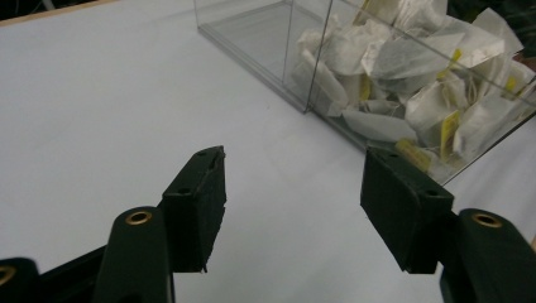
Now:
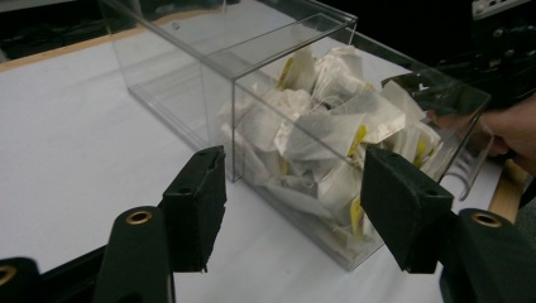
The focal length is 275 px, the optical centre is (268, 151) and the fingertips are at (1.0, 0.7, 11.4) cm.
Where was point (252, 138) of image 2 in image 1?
[333, 63]
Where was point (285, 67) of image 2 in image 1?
[363, 3]
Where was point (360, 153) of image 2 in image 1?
[452, 76]
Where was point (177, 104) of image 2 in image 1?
[250, 42]
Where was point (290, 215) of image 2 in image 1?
[362, 144]
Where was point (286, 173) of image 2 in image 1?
[367, 98]
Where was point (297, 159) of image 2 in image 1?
[385, 79]
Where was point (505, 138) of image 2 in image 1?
out of view
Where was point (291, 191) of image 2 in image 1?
[372, 115]
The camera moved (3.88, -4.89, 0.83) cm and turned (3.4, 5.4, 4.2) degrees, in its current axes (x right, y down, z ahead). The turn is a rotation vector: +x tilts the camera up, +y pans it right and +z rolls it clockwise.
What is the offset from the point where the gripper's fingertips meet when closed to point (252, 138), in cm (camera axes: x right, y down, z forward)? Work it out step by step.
Same point in image 1: (333, 63)
Lens distortion: small
Without the rotation = (333, 63) rotated by (-3.4, -5.4, -4.2) degrees = (300, 79)
Shift in y = 79 - 138 = -59 px
Pixels from centre = 79 - 151 = -72 px
Depth = (focal length × move down - pixels from centre × move ahead) / shift = (275 × (-4.89) - (-72) × 0.83) / (-59) = (-1344.75 - (-59.76)) / (-59) = -1284.99 / (-59) = 21.8 cm
Right of the camera = (x - centre x) × depth / focal length = (252 - 268) × 21.8 / 275 = -1.3 cm
Down from the camera = (y - centre y) × depth / focal length = (138 - 151) × 21.8 / 275 = -1.0 cm
Offset = (right, down, depth) - fingertips = (-1.3, -1.0, 21.8) - (1.0, 0.7, 11.4) = (-2.3, -1.7, 10.4) cm
Would closing now pinch that exact spot? no
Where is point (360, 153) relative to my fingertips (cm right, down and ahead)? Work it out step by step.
Same point in image 1: (452, 76)
Lens distortion: small
Without the rotation = (452, 76) rotated by (-3.4, -5.4, -4.2) degrees = (409, 85)
Shift in y = 85 - 153 = -68 px
Pixels from centre = 85 - 151 = -66 px
Depth = (focal length × move down - pixels from centre × move ahead) / shift = (275 × (-4.89) - (-66) × 0.83) / (-68) = (-1344.75 - (-54.78)) / (-68) = -1289.97 / (-68) = 19.0 cm
Right of the camera = (x - centre x) × depth / focal length = (360 - 268) × 19.0 / 275 = 6.4 cm
Down from the camera = (y - centre y) × depth / focal length = (153 - 151) × 19.0 / 275 = 0.1 cm
Offset = (right, down, depth) - fingertips = (6.4, 0.1, 19.0) - (1.0, 0.7, 11.4) = (5.4, -0.6, 7.6) cm
Would closing now pinch that exact spot? no
